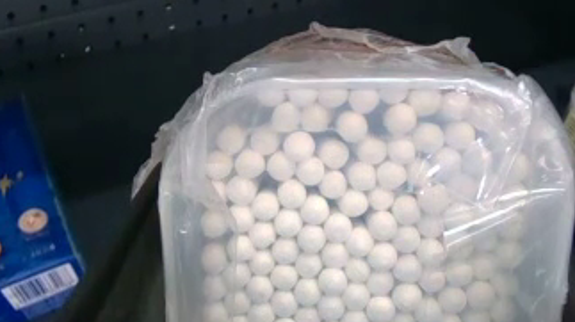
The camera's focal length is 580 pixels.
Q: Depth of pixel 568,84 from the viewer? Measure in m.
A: 0.528 m
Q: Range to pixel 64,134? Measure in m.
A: 0.469 m
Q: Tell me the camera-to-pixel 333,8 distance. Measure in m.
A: 0.583 m
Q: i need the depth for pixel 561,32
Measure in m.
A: 0.573 m
